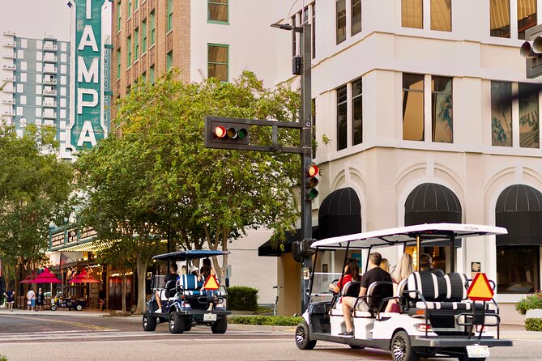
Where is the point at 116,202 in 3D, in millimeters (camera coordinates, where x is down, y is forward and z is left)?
(951, 36625, 6603)

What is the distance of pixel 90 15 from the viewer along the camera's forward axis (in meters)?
56.3

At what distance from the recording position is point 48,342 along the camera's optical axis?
18.4m

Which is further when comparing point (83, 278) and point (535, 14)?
point (83, 278)

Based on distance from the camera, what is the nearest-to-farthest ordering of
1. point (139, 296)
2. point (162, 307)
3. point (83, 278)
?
1. point (162, 307)
2. point (139, 296)
3. point (83, 278)

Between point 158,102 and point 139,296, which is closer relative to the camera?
point 158,102

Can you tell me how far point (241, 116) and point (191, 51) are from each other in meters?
16.4

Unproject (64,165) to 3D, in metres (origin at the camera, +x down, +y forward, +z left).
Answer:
(-0.93, 53.47, 12.87)

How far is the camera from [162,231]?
37.4 m

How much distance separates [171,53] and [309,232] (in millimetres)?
27395

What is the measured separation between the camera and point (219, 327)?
2258cm

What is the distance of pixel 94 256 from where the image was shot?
57562 mm

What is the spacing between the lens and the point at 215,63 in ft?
150

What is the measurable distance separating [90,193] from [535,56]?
3527 centimetres

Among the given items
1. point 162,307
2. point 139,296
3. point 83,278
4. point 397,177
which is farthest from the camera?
point 83,278

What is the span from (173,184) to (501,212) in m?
11.4

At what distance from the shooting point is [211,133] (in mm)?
20125

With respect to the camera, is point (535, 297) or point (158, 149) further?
point (158, 149)

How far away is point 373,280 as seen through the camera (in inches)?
547

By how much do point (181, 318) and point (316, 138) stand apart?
12957mm

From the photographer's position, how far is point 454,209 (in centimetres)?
2894

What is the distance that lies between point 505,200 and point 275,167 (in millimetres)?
8123

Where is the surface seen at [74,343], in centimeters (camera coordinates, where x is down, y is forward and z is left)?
(339, 1781, 407)
